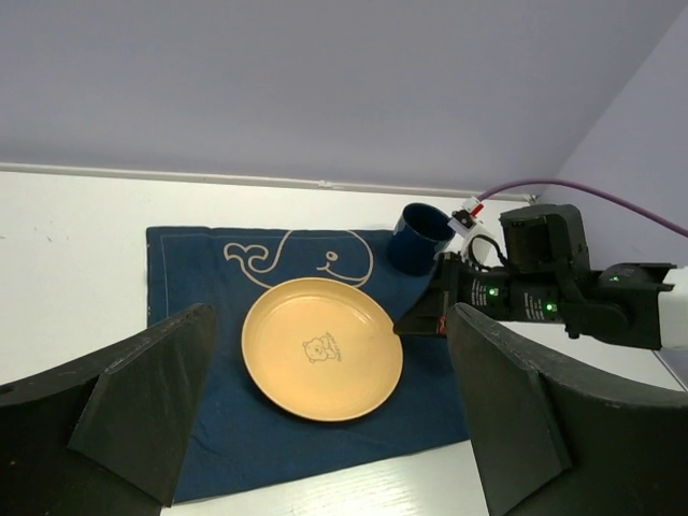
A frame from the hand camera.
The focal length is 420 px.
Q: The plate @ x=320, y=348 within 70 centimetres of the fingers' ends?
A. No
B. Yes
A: B.
